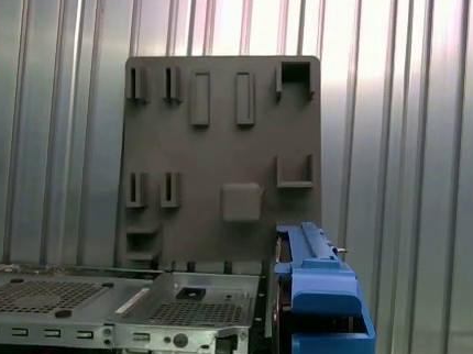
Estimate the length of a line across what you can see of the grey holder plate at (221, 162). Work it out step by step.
True size ≈ 22.7 cm
Opposite edges: (220, 56), (220, 269)
Size in pixels = 269 − 56 = 213 px
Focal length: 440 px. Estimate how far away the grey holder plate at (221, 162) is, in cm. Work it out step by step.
Distance from the camera = focal length × true size / size in pixels = 440 × 22.7 / 213 = 46.9 cm
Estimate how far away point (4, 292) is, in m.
0.351
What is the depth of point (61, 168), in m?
0.463
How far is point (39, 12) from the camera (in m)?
0.465
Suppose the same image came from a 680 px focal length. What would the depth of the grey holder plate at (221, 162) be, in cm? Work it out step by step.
Distance from the camera = focal length × true size / size in pixels = 680 × 22.7 / 213 = 72.5 cm
